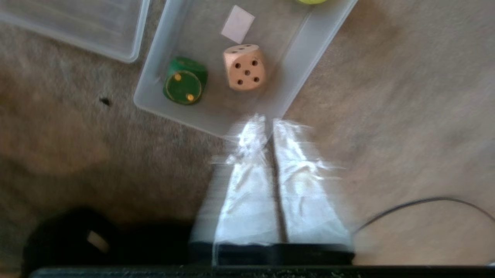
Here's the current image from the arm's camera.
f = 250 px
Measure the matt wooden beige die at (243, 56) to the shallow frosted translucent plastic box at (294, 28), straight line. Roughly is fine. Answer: Approx. 4 in
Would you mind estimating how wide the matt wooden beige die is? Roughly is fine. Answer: Approx. 2 in
